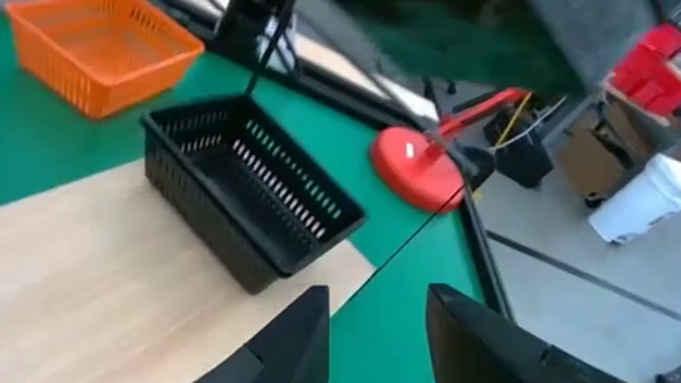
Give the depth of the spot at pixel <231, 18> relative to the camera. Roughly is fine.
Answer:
about 61 cm
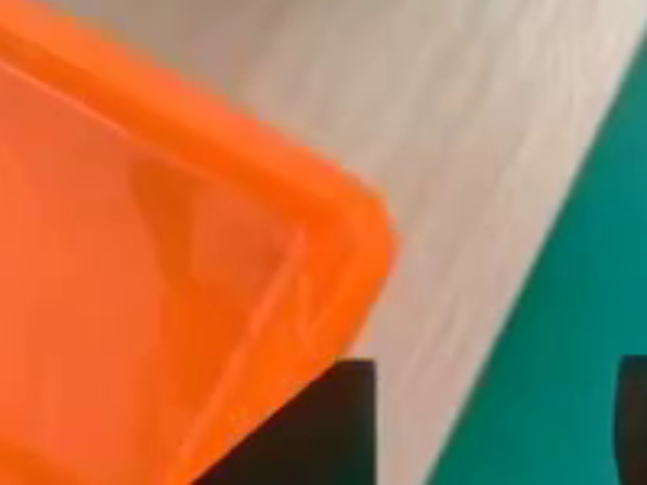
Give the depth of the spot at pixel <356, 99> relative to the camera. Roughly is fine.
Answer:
about 18 cm
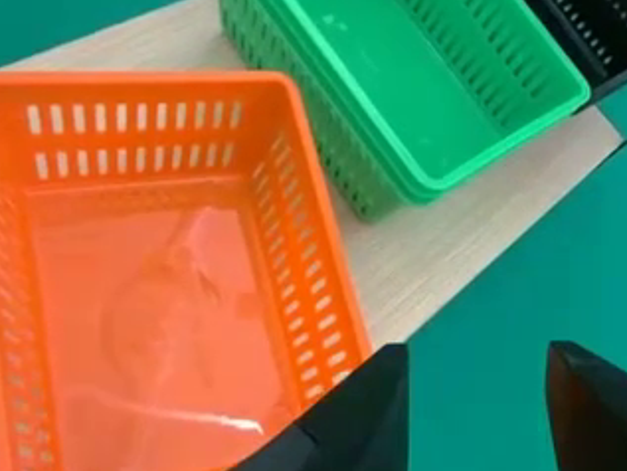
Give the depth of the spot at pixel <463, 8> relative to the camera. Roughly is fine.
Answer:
about 33 cm
